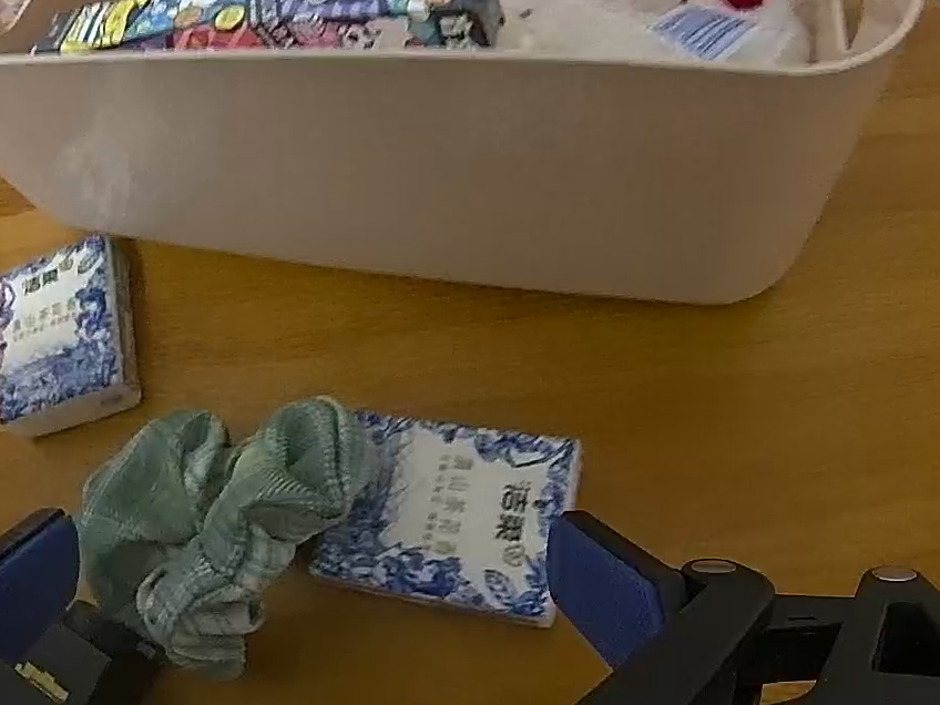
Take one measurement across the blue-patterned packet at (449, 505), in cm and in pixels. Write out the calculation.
True span ≈ 4.7 cm
Opposite edges: (430, 601), (465, 425)
Span in the image = √((465 − 430)² + (601 − 425)²) = 179 px
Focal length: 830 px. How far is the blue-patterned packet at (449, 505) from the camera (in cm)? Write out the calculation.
Distance = focal length × true span ÷ span in the image = 830 × 4.7 ÷ 179 = 21.8 cm
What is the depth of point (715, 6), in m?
0.220
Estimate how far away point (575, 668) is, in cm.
19.7
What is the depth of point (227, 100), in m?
0.173
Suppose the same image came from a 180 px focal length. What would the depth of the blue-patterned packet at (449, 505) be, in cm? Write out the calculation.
Distance = focal length × true span ÷ span in the image = 180 × 4.7 ÷ 179 = 4.7 cm
